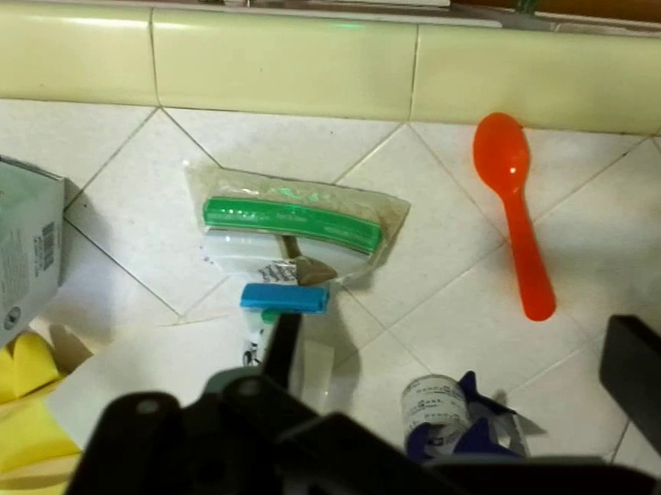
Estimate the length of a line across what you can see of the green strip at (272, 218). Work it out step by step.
Physical size ≈ 11.2 cm
Edge pixels: (203, 207), (381, 237)
Size in the image = √((381 - 203)² + (237 - 207)²) = 181 px
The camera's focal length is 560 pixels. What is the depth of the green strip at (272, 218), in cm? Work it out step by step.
Distance from the camera = focal length · physical size / size in the image = 560 · 11.2 / 181 = 34.7 cm
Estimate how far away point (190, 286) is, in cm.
40.8
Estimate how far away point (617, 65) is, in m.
0.328
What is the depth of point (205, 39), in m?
0.327
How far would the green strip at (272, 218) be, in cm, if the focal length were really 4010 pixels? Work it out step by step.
Distance from the camera = focal length · physical size / size in the image = 4010 · 11.2 / 181 = 248.1 cm
